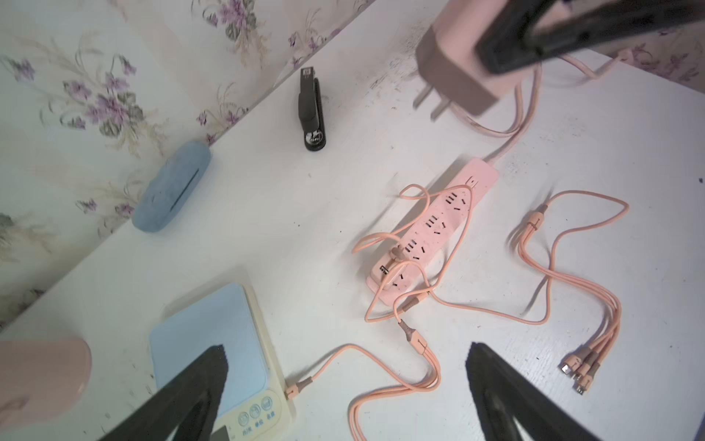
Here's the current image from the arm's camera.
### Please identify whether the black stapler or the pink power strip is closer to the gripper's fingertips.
pink power strip

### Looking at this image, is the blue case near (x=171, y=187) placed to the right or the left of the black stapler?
left

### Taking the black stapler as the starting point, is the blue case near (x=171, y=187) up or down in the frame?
down

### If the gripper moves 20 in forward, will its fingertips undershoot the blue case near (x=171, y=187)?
No.

